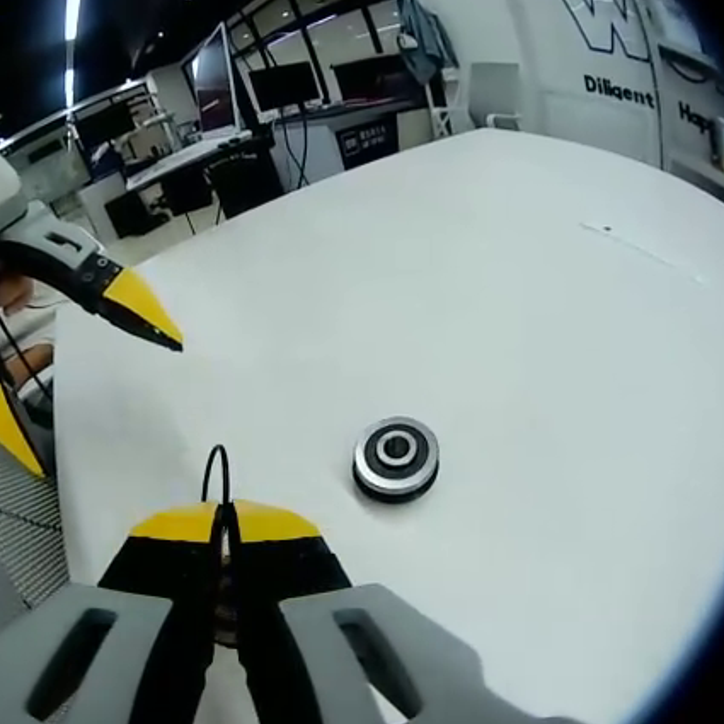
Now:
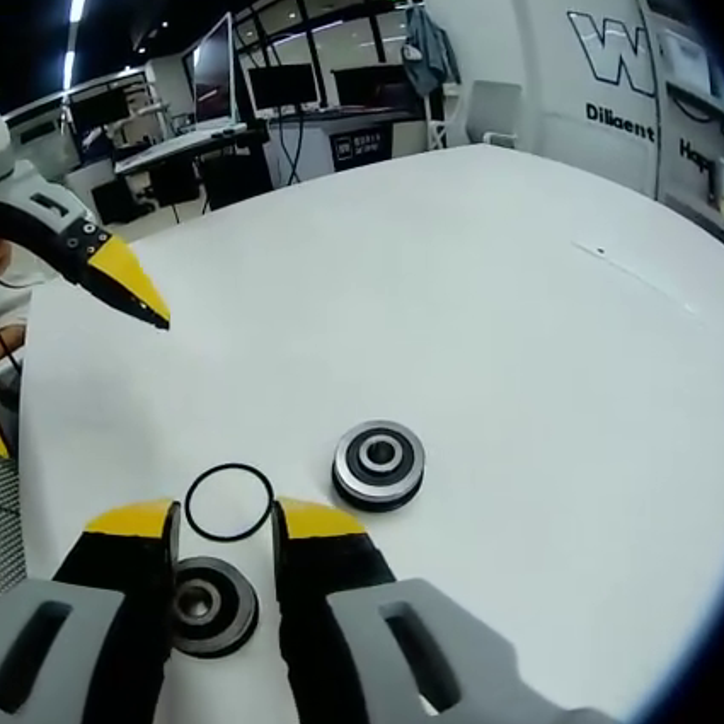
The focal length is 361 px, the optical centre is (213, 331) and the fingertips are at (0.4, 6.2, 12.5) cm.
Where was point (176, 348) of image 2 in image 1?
[195, 359]
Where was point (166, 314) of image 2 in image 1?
[178, 337]
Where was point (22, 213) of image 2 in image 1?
[39, 252]
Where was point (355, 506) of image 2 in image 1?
[375, 499]
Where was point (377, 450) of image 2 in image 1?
[393, 445]
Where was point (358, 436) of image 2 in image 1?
[375, 433]
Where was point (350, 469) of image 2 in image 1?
[368, 464]
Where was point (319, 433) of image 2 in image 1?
[336, 432]
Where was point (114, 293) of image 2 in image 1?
[130, 321]
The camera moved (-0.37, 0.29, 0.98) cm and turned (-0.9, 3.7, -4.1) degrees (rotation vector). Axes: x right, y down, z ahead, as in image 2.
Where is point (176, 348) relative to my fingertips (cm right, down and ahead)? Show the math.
In image 1: (195, 359)
Lens distortion: small
Without the rotation = (195, 359) rotated by (0.9, -3.7, 4.1) degrees = (170, 351)
Parallax in x = 170 − 176 = -6 px, too small to triangulate
Estimated depth ≈ 27.5 cm
Right of the camera = (x − centre x) × depth / focal length = (176 − 213) × 27.5 / 361 = -2.8 cm
Down from the camera = (y − centre y) × depth / focal length = (348 − 331) × 27.5 / 361 = 1.3 cm
Offset = (right, down, depth) − fingertips = (-2.8, 1.3, 27.5) − (0.4, 6.2, 12.5) = (-3.2, -4.9, 15.0) cm
Between the fingers? no
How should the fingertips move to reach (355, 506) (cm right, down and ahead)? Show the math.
In image 1: (375, 499)
Lens distortion: too large to triangulate
Estimated depth ≈ 13.3 cm
Right of the camera ≈ 6.1 cm
Down from the camera ≈ 7.5 cm
Offset = (right, down, depth) − fingertips = (6.1, 7.5, 13.3) − (0.4, 6.2, 12.5) = (5.7, 1.3, 0.8) cm
Between the fingers? no
